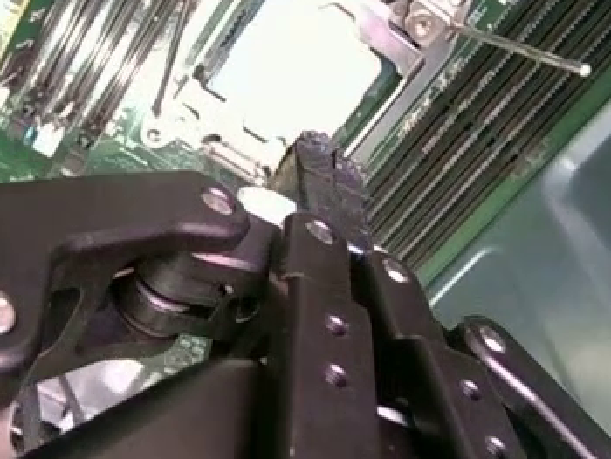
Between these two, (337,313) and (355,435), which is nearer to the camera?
(355,435)

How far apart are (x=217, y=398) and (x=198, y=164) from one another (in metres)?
0.17

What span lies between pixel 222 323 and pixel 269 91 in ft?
0.42

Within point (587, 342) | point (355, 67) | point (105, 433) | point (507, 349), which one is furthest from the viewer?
point (355, 67)

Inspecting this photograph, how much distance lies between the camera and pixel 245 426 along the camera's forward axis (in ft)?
0.26

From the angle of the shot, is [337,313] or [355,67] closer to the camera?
[337,313]

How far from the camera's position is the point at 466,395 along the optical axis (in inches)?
3.70

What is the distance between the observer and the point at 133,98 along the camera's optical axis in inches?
9.14

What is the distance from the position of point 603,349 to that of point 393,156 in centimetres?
9.3

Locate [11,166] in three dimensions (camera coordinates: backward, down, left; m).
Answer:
(-0.246, -0.023, 0.107)

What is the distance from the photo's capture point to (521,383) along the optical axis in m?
0.11

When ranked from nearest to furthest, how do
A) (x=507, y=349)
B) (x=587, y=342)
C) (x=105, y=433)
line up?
1. (x=105, y=433)
2. (x=507, y=349)
3. (x=587, y=342)

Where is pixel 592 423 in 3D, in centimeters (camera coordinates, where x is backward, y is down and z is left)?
(-11.1, 3.0, -4.5)

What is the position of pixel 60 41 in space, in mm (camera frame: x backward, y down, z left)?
(-219, -61, 79)

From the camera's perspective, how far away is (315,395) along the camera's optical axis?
0.08 metres

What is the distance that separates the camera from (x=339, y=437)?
0.07 meters

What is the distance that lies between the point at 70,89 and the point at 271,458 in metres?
0.19

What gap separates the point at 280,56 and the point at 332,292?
0.438 feet

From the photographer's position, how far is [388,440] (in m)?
0.09

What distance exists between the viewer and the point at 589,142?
0.784 feet

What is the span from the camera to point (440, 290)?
0.27 m

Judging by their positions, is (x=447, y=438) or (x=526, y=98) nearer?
(x=447, y=438)

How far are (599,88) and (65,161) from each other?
0.18 meters
